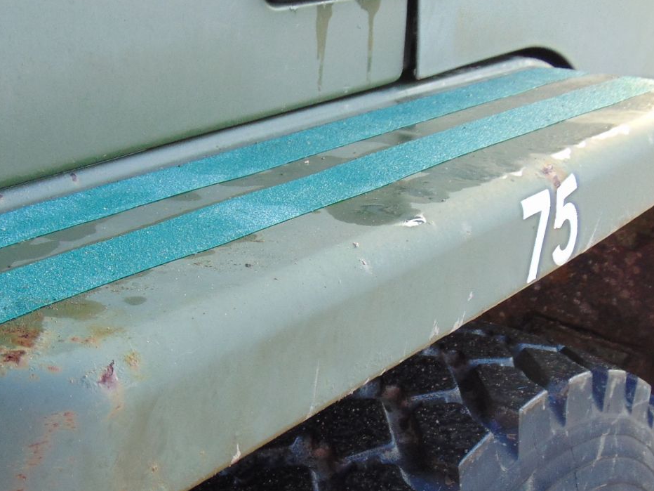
Depth comparison of point (400, 388) and point (410, 333): the farther is point (400, 388).
The segment joining the painted number at pixel (562, 219) and the teal grip tape at pixel (144, 186) has a length of 35 cm.
From the lens, the painted number is about 134 cm away.
Looking through the camera, point (73, 156) is about 125 cm away.
The teal grip tape at pixel (144, 186) has a depth from the camera of 125 cm.
